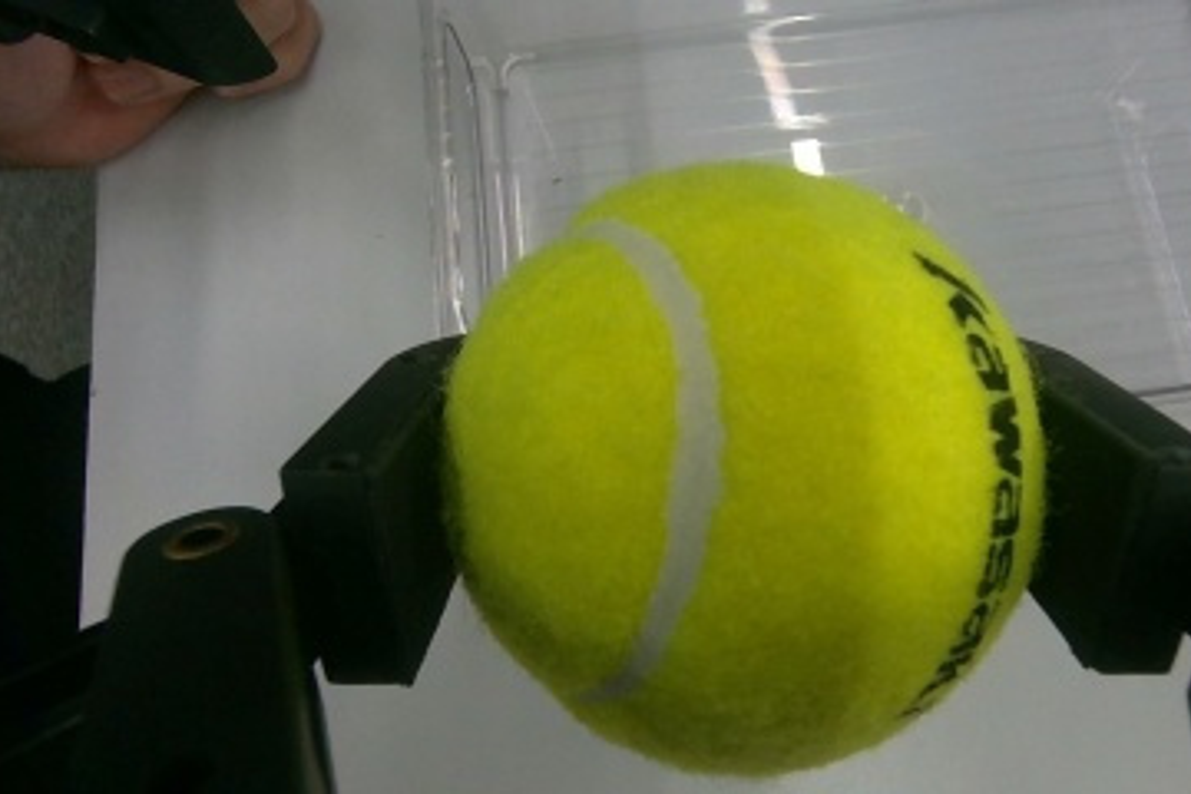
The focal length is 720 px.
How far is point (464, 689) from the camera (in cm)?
21.0
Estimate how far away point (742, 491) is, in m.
0.064
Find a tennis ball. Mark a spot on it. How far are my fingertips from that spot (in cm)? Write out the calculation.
Where the fingertips would meet: at (727, 438), depth ≈ 11.2 cm
Tennis ball: at (746, 435), depth ≈ 6.4 cm
Ahead = object depth − fingertip depth = 6.4 − 11.2 = -4.8 cm
Right of the fingertips ≈ -0.2 cm
Down from the fingertips ≈ -0.3 cm
Distance = √(ahead² + right² + down²) = √((-4.8)² + (-0.2)² + (-0.3)²) = 4.8 cm
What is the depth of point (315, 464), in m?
0.070
